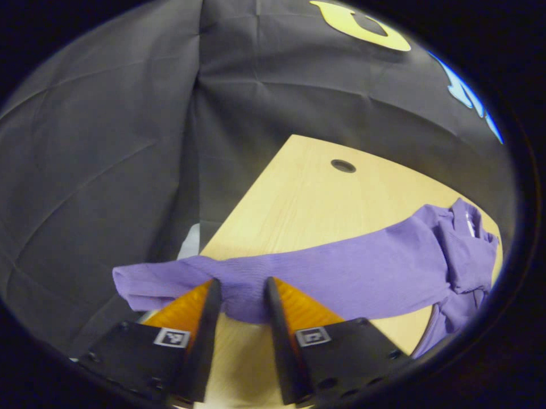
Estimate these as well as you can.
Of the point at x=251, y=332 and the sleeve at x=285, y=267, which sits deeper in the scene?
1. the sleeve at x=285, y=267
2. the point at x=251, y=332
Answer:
1. the sleeve at x=285, y=267
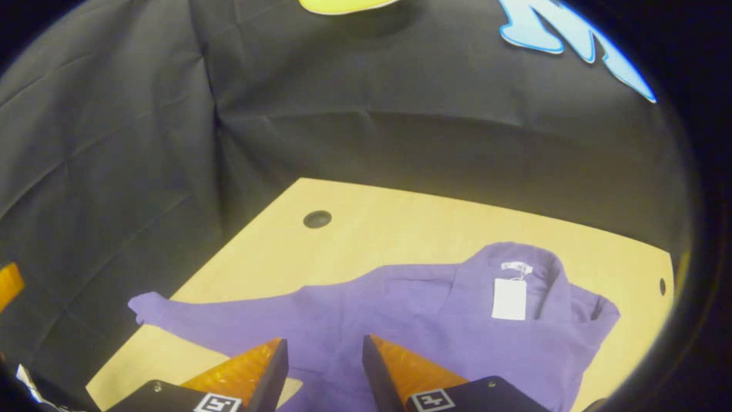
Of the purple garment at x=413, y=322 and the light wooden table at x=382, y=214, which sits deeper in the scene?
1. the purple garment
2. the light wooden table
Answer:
2. the light wooden table
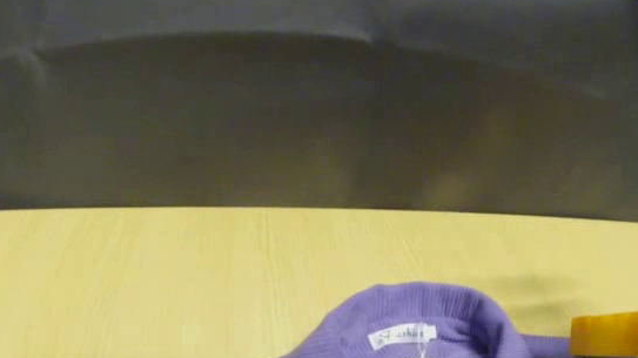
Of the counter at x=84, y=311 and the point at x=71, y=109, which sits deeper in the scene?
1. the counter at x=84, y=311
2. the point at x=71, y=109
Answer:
2. the point at x=71, y=109
